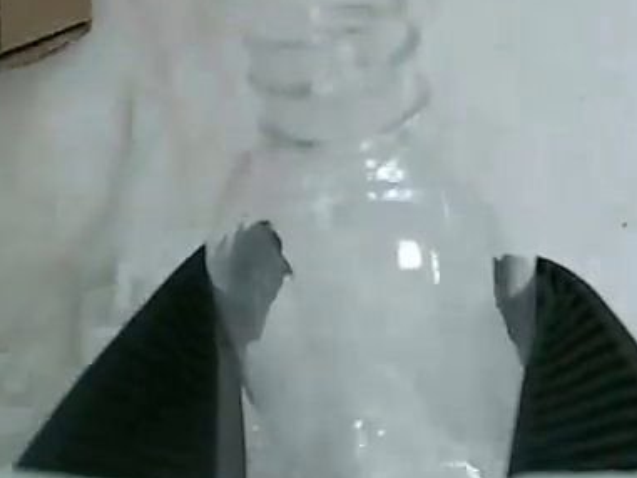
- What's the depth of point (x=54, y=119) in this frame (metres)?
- 0.223 metres
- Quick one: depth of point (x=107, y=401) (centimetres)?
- 9.8 centimetres
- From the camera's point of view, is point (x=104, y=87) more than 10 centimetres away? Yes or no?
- Yes
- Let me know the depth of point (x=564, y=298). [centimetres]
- 11.6 centimetres
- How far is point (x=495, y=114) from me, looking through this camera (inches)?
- 8.1 inches
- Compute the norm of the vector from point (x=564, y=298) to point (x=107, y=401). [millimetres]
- 67 millimetres
